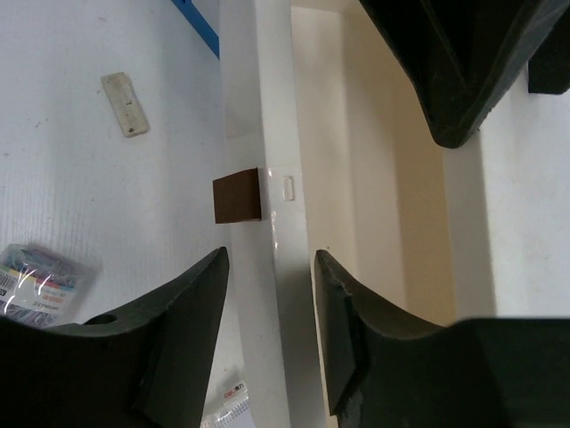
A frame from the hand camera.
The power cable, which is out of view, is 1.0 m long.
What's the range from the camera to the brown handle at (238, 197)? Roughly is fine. 141 mm.
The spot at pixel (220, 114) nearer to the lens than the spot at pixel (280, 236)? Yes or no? No.
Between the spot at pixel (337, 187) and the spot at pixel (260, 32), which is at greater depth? The spot at pixel (337, 187).
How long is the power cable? The power cable is 1.0 m long.
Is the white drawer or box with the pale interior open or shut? It is open.
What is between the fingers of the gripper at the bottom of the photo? The white front panel with the brown tab is between the fingers.
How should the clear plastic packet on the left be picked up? Pinch it gently by one edge.
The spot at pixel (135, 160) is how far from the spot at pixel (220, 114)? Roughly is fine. 92 mm.
